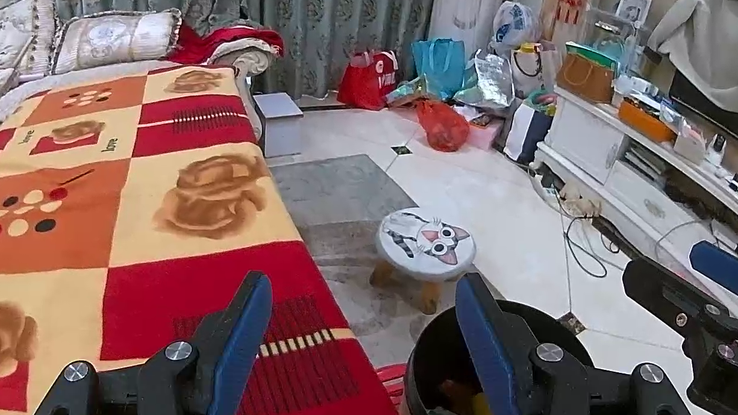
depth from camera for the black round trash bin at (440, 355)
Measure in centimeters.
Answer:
about 40.7 cm
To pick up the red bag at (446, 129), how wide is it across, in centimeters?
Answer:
about 20.8 cm
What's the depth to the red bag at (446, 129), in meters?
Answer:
about 1.847 m
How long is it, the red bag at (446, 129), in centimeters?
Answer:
about 30.6 cm
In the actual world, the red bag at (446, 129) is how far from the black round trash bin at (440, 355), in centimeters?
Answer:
about 156.3 cm
